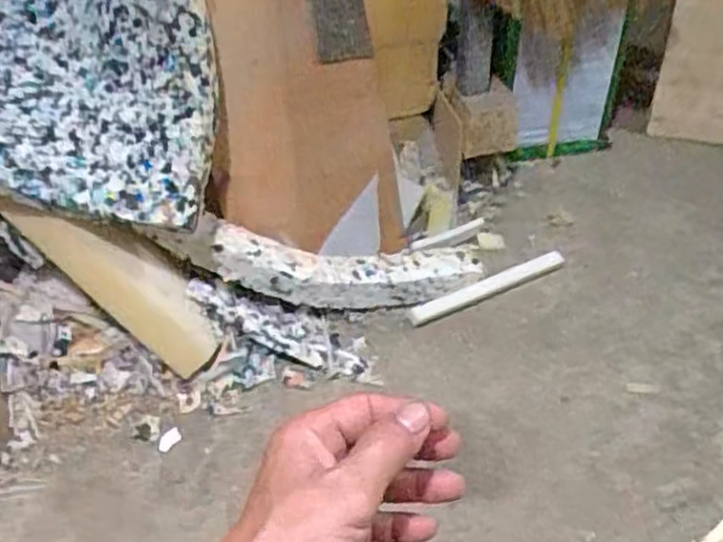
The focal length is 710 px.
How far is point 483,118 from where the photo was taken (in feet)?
3.54

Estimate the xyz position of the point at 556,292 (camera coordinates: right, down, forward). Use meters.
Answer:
(0.280, 0.031, 1.034)

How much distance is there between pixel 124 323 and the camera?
35.06 inches

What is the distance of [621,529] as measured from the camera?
2.500ft

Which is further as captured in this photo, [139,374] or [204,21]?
[139,374]

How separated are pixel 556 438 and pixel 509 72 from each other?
0.62m

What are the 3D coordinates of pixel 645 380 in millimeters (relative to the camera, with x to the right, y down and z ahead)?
(358, 138, 910)

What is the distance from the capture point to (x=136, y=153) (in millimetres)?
834

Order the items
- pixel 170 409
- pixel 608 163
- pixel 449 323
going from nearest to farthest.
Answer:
pixel 170 409 → pixel 449 323 → pixel 608 163

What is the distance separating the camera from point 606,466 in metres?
0.82

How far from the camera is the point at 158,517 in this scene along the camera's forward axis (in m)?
0.81

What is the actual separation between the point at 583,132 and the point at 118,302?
888mm

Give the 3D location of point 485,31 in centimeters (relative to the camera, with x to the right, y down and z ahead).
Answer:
(18.8, -36.3, 108.8)

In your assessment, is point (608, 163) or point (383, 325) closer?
point (383, 325)

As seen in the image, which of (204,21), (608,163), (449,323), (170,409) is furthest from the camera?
(608,163)

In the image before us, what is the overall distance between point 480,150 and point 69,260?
2.051 feet

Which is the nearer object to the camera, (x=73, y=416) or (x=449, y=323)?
(x=73, y=416)

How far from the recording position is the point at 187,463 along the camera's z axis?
834mm

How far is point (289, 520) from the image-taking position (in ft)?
0.95

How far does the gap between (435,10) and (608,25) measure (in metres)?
0.31

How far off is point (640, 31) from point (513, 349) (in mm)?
650

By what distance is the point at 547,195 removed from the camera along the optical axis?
1.20 metres

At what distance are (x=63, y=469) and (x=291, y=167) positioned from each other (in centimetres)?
48.5
